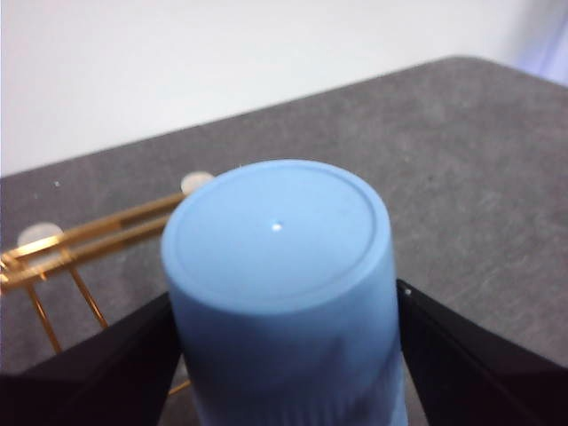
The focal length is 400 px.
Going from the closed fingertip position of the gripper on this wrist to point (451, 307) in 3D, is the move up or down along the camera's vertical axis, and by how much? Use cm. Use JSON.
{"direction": "down", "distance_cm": 5.0}

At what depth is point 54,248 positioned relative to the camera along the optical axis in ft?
0.472

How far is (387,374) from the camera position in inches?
4.00

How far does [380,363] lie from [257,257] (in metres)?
0.040

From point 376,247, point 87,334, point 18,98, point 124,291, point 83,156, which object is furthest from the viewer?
point 83,156

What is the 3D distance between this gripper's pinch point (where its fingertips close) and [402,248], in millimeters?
278

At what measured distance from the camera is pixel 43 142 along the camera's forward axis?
0.512m

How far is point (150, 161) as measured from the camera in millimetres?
533

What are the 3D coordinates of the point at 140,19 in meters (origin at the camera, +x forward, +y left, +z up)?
(0.487, 0.180, 0.234)

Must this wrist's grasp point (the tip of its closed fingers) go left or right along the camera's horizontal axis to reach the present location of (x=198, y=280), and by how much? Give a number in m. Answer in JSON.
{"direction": "left", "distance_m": 0.019}

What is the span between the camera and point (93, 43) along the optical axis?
0.478m

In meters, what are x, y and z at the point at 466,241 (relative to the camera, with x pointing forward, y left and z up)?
(0.392, -0.170, -0.027)

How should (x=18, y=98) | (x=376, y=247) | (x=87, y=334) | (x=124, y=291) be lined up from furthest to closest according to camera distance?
(x=18, y=98) > (x=124, y=291) > (x=87, y=334) > (x=376, y=247)

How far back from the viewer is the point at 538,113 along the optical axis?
59.4cm

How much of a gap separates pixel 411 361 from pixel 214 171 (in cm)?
42.2

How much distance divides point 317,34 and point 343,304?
603mm

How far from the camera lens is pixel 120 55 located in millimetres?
499

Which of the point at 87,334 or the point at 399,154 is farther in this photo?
the point at 399,154

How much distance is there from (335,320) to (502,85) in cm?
72.5

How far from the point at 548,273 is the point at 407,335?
309mm

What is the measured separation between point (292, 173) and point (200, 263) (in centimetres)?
3.6

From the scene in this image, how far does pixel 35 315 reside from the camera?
34.5cm

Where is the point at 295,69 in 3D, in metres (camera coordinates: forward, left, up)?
(0.626, -0.007, 0.224)

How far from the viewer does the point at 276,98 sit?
638 mm

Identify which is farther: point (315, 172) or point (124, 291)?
point (124, 291)

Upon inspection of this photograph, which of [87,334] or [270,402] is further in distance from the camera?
[87,334]

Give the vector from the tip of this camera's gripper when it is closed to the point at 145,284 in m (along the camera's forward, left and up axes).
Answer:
(0.234, 0.131, -0.037)
